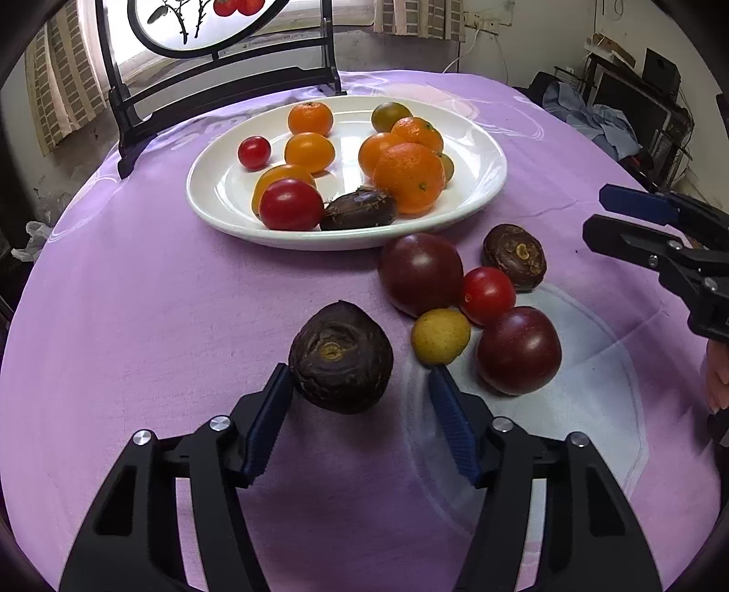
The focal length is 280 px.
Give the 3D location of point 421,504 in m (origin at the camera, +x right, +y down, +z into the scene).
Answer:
(0.025, 0.083, 0.090)

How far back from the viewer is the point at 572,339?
0.130m

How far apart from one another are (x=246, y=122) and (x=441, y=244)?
25.0 centimetres

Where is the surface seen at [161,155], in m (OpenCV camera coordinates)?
(-0.274, -0.200, 0.275)

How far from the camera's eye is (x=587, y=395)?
11.0cm

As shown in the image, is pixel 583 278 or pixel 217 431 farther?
pixel 583 278

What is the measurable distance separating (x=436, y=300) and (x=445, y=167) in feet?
0.356

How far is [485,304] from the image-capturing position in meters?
0.122

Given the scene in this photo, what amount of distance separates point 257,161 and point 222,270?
11.3 centimetres

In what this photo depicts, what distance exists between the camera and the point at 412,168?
0.145 meters

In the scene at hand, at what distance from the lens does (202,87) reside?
0.656 meters

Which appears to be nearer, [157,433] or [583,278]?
[157,433]

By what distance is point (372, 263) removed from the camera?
15.9cm

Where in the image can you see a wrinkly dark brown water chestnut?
(341, 358)

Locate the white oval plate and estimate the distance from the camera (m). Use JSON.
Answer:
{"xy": [479, 137], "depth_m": 0.205}

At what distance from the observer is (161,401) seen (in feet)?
0.361

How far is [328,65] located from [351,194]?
13.61 inches

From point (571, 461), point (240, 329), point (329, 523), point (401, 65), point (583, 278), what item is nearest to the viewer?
point (571, 461)

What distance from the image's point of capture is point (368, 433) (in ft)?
0.356
